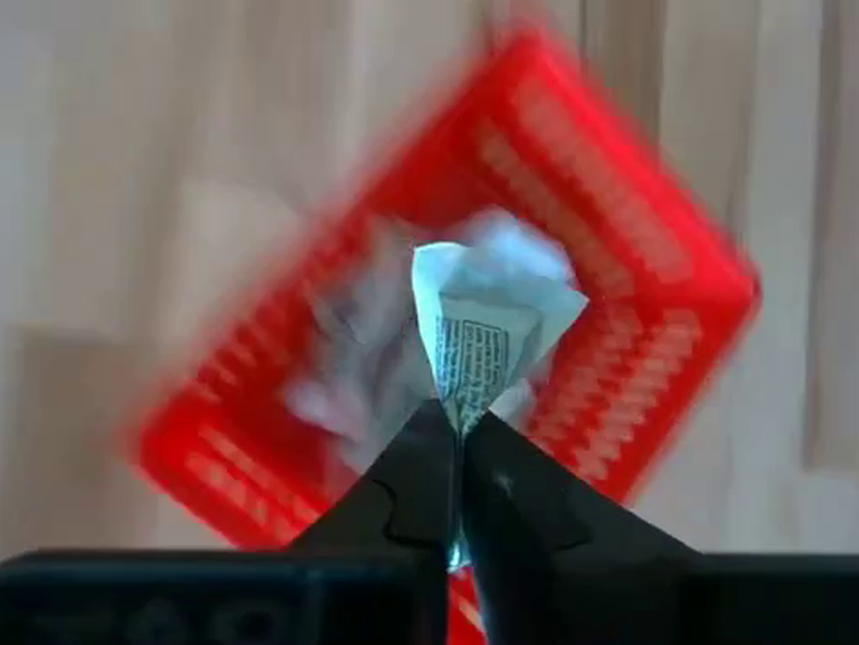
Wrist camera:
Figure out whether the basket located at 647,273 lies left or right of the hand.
right
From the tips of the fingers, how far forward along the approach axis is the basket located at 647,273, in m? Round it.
0.10
